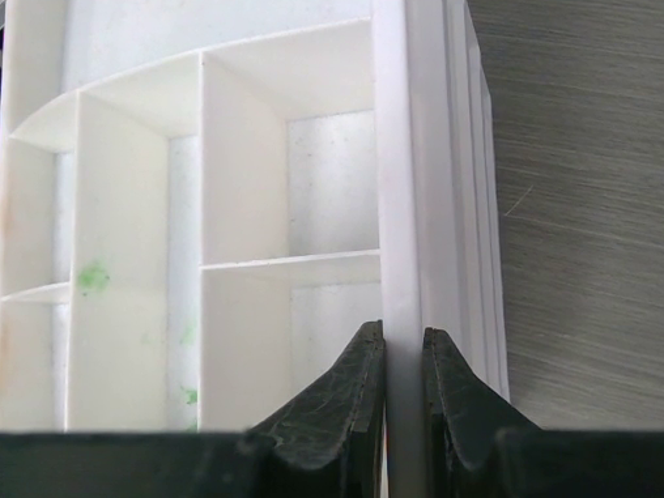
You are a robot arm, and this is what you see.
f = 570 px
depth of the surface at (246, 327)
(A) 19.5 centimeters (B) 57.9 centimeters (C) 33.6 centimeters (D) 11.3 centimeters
A

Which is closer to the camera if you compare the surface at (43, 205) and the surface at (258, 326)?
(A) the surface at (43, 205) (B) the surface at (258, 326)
B

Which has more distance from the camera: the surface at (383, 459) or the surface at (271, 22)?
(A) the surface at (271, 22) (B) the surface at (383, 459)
A

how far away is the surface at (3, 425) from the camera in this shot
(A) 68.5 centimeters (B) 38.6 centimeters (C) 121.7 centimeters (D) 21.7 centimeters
D

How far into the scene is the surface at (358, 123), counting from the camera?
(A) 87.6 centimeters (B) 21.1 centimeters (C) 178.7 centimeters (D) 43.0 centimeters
B

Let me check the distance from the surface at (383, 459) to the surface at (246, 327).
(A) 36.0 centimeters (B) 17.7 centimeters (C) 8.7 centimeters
C

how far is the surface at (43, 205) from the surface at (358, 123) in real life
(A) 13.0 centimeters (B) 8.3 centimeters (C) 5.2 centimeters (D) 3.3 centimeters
A

